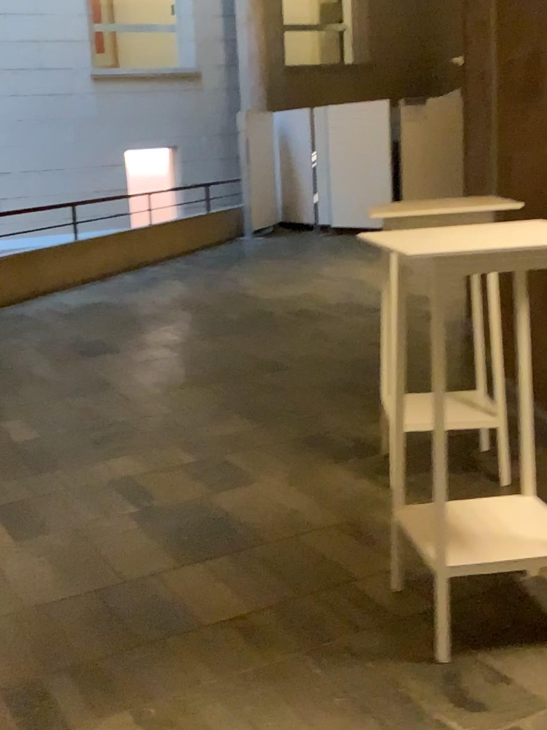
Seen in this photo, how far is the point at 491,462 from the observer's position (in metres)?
4.22

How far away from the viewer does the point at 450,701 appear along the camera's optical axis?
2580 millimetres

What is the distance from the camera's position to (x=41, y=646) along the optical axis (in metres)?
2.99

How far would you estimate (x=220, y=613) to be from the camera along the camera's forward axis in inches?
123

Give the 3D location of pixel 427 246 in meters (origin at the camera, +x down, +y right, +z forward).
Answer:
(-0.33, 0.43, 2.73)

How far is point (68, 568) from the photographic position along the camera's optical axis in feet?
11.6

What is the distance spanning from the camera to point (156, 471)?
14.6 ft

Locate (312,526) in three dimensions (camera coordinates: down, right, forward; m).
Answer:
(0.61, 0.15, 3.76)

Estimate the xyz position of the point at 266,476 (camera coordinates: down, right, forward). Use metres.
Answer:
(0.49, -0.03, 4.31)

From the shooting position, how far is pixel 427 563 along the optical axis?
2819 millimetres

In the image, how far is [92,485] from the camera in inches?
171

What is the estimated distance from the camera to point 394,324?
3.07 m
